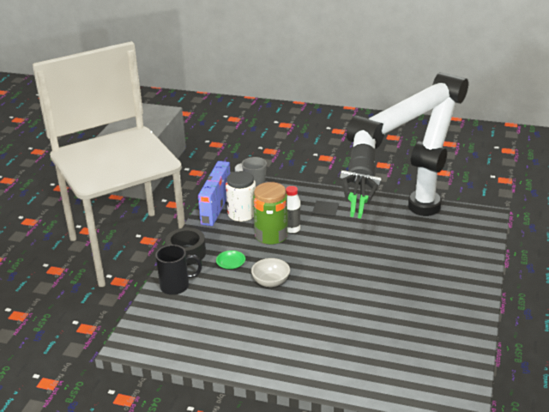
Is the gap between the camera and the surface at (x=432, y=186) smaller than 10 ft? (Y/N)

Y

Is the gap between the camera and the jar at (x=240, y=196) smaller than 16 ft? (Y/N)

Y

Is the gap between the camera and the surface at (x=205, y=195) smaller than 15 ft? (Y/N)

Y

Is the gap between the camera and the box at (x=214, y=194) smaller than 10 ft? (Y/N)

Y

